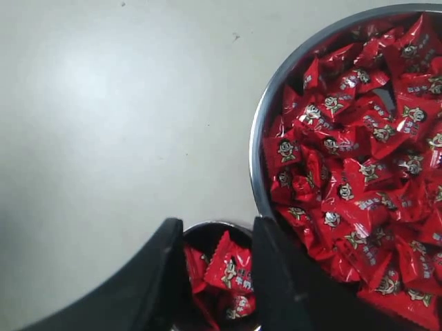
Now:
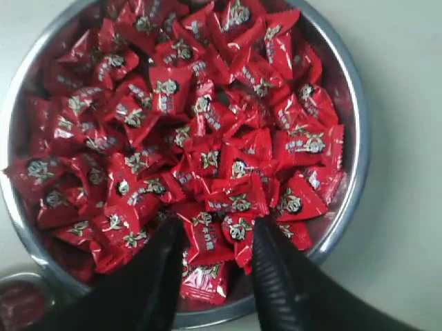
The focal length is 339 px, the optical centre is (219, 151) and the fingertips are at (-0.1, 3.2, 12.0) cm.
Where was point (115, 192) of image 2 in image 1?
[336, 192]
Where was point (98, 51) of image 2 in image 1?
[350, 63]
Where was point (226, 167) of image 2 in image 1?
out of view
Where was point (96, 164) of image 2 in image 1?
[324, 162]
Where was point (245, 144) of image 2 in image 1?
out of view
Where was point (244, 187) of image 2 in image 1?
out of view
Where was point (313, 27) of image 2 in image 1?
out of view
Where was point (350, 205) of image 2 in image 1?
out of view
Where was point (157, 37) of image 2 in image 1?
[408, 67]
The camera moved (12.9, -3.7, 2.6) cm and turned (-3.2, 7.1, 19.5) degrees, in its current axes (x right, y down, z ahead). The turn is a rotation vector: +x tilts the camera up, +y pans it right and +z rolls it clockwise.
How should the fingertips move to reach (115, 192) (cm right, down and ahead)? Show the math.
In image 1: (336, 192)
Lens distortion: small
Without the rotation = (336, 192) rotated by (3.2, -7.1, -19.5) degrees = (295, 139)
Shift in x = 295 - 115 = 180 px
Pixels from centre = 295 - 219 = 76 px
Depth = (focal length × move right - pixels from centre × move ahead) / shift = (339 × 12.9 - 76 × 2.6) / 180 = (4373.1 - 197.6) / 180 = 4175.5 / 180 = 23.2 cm
Right of the camera = (x - centre x) × depth / focal length = (115 - 219) × 23.2 / 339 = -7.1 cm
Down from the camera = (y - centre y) × depth / focal length = (192 - 151) × 23.2 / 339 = 2.8 cm
Offset = (right, down, depth) - fingertips = (-7.1, 2.8, 23.2) - (-0.1, 3.2, 12.0) = (-7.0, -0.4, 11.2) cm
Is that point where the fingertips would close? no
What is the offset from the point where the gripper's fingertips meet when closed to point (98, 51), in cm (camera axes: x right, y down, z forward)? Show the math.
In image 1: (350, 63)
Lens distortion: small
Without the rotation = (350, 63) rotated by (3.2, -7.1, -19.5) degrees = (268, 15)
Shift in x = 268 - 98 = 170 px
Pixels from centre = 268 - 219 = 49 px
Depth = (focal length × move right - pixels from centre × move ahead) / shift = (339 × 12.9 - 49 × 2.6) / 170 = (4373.1 - 127.4) / 170 = 4245.7 / 170 = 25.0 cm
Right of the camera = (x - centre x) × depth / focal length = (98 - 219) × 25.0 / 339 = -8.9 cm
Down from the camera = (y - centre y) × depth / focal length = (51 - 151) × 25.0 / 339 = -7.4 cm
Offset = (right, down, depth) - fingertips = (-8.9, -7.4, 25.0) - (-0.1, 3.2, 12.0) = (-8.8, -10.6, 13.0) cm
Is that point where the fingertips would close? no
